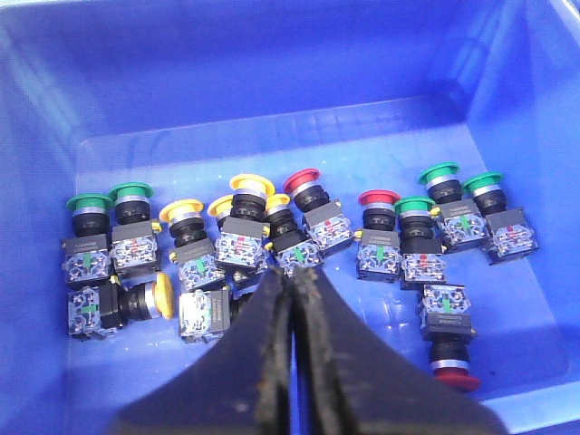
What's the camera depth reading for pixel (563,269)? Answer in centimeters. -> 36.1
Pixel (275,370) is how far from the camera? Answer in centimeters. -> 7.0
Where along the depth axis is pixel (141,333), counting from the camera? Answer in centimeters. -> 35.9
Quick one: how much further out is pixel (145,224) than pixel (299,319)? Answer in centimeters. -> 27.5
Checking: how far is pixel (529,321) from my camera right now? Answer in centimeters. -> 37.5
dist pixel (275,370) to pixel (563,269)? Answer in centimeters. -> 36.7
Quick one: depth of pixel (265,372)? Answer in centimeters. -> 6.5
